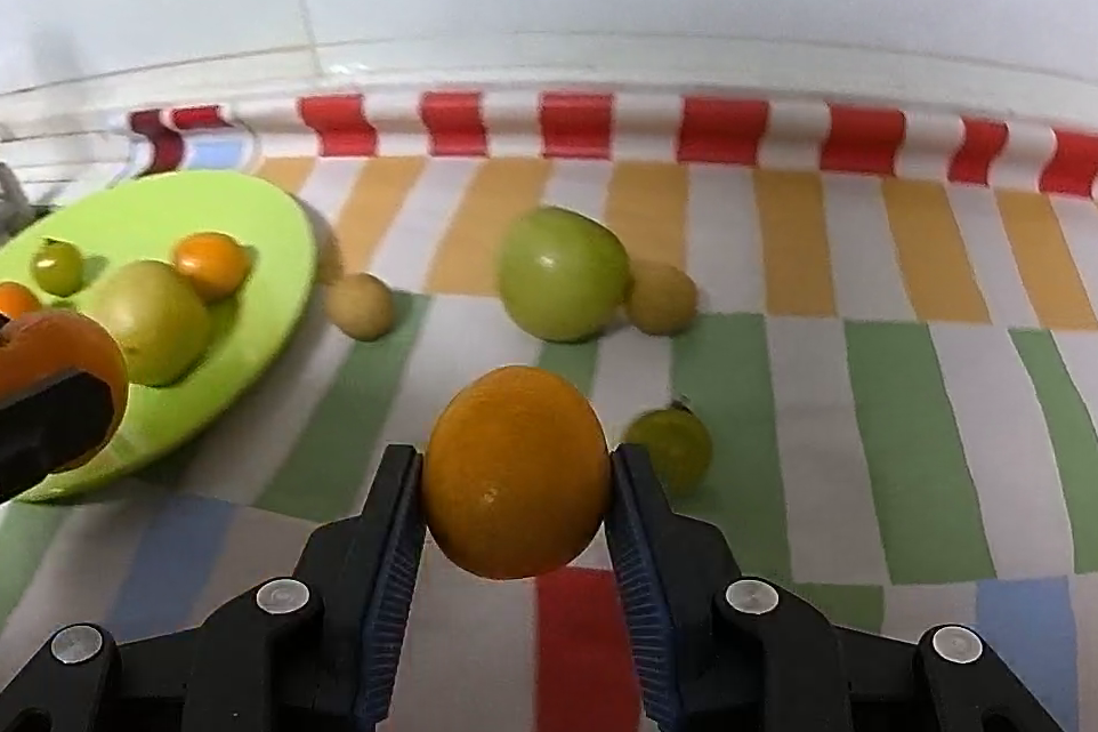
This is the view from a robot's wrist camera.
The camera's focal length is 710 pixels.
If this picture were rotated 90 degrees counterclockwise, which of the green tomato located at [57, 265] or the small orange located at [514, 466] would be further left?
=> the green tomato
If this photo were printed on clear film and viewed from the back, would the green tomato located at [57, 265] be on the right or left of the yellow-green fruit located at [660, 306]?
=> right
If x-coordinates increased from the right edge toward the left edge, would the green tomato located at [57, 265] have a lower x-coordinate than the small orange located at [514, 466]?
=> no
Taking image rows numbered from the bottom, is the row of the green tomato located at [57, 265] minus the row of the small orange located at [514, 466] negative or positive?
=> positive
